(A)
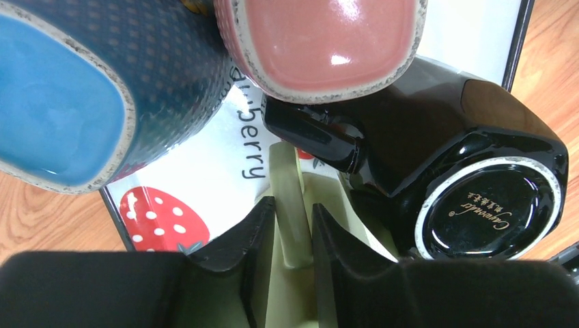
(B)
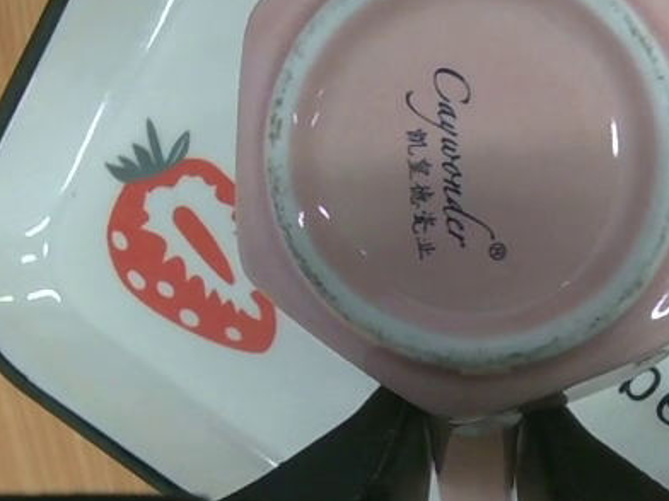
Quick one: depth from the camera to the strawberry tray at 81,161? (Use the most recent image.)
about 0.226 m

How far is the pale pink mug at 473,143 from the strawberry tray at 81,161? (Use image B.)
about 0.164 m

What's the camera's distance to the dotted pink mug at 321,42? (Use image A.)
about 0.076 m

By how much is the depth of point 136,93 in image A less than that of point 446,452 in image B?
0.040 m

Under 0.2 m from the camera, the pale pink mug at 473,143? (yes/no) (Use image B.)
yes

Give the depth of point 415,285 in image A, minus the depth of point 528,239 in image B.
-0.055 m

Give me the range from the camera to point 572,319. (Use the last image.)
about 0.084 m

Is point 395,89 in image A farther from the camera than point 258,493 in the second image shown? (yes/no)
yes

